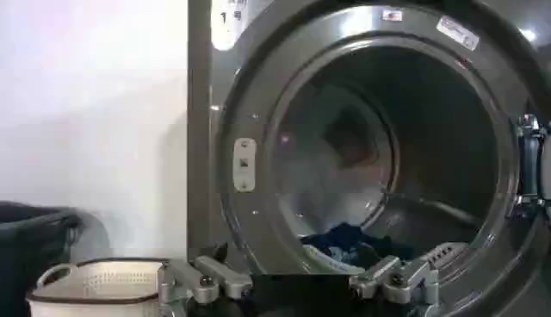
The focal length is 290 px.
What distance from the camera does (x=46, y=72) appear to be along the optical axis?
0.207m

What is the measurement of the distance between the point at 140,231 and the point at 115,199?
30 millimetres

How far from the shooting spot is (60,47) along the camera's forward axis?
0.208m

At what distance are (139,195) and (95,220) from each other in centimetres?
3.6

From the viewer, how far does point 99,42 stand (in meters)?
0.210

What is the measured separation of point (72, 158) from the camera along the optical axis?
0.206 meters

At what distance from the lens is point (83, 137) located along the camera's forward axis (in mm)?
208

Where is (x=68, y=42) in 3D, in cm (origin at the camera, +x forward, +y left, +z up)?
(20.9, 15.3, 8.6)

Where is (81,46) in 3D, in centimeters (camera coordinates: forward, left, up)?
(20.9, 14.4, 8.4)

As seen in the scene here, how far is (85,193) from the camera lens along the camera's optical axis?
0.676ft

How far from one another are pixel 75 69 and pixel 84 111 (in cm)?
3.2

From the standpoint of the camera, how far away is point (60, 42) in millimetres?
208

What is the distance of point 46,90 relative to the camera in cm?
20.7

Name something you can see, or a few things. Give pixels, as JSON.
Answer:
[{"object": "clothes", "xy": [345, 244]}]
